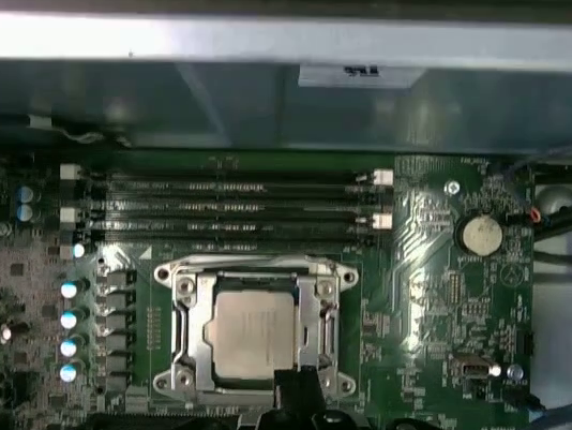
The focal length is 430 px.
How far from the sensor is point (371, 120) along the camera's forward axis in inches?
6.07

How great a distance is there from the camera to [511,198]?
222 mm

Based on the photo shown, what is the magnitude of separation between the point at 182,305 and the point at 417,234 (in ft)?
0.406

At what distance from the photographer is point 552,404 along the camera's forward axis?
236 mm

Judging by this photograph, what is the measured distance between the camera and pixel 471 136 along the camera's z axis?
0.178 m

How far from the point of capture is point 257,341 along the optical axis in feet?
0.679

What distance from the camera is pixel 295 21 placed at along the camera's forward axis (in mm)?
67

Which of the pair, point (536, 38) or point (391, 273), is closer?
point (536, 38)

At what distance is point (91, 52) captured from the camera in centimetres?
6.6

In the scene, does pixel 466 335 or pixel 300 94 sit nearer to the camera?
pixel 300 94

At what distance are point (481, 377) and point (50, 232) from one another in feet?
0.738

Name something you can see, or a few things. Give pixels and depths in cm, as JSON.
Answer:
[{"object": "cpu cover", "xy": [190, 325], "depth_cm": 20.7}]

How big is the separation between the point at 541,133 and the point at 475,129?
0.031 m

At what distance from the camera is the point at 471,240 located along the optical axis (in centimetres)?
21.4

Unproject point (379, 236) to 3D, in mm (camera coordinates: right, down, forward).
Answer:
(47, 11, 216)

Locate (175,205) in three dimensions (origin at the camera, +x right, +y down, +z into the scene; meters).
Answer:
(-0.056, -0.005, 0.212)

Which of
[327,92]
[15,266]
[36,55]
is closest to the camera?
[36,55]

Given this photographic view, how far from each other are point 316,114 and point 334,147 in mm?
65
